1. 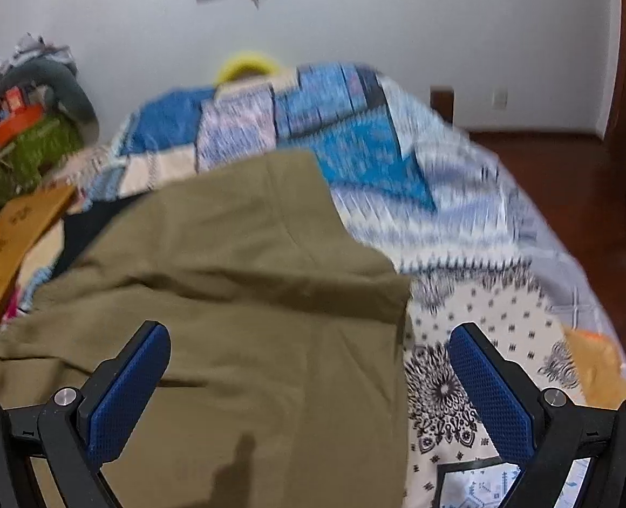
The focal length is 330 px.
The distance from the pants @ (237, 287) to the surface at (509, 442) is 21.1 cm.
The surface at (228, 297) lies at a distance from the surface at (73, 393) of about 18.1 cm.
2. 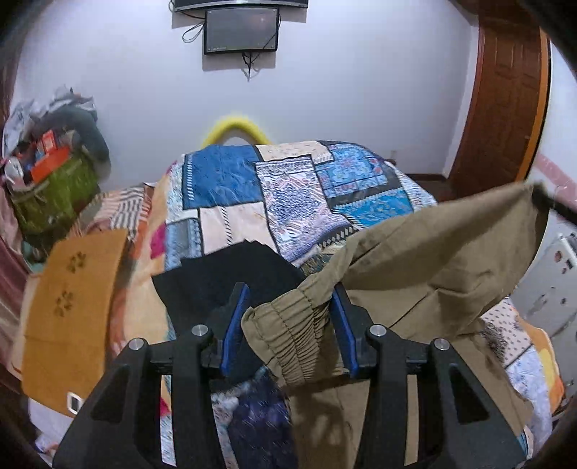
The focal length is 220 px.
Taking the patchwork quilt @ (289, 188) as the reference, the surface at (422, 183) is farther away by 127.0 cm.
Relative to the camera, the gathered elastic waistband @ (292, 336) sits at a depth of 10.6 cm.
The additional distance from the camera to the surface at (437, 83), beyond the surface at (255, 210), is 70.2 cm.
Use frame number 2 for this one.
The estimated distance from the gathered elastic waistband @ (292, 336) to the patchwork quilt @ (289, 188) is 50.1 cm.
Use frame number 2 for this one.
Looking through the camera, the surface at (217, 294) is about 36.1 cm away.
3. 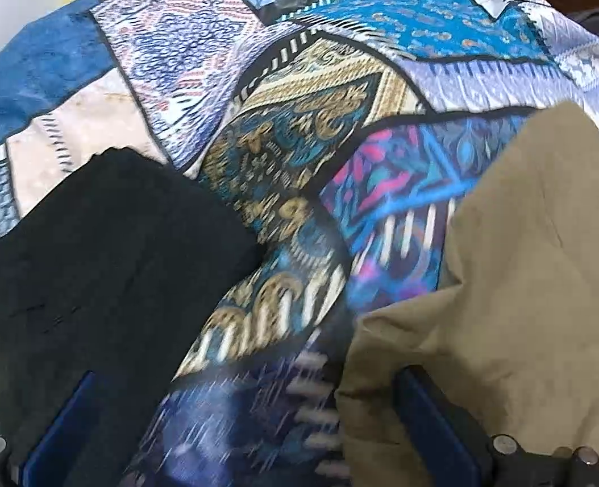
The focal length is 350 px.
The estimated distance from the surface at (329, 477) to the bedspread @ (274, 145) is 15.0 cm.
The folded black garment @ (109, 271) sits 21.5 cm from the camera.
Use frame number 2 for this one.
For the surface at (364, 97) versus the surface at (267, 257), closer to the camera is the surface at (267, 257).
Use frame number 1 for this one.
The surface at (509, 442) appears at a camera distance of 6.6 cm.
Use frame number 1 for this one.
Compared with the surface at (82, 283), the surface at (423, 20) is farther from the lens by 90.2 cm.
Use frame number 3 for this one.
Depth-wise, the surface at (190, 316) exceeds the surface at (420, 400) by 7.5 cm.
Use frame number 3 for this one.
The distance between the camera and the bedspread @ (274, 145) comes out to 17.6 cm.
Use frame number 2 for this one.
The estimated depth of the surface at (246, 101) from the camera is 110.8 cm.
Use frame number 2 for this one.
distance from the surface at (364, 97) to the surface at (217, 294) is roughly 150.4 cm
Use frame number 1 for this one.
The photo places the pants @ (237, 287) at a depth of 24.6 cm.
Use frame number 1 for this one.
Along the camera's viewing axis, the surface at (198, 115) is 66.7 cm out.
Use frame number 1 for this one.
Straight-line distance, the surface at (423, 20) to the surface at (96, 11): 152.1 cm.
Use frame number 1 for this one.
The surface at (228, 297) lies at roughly 24.7 cm from the camera.
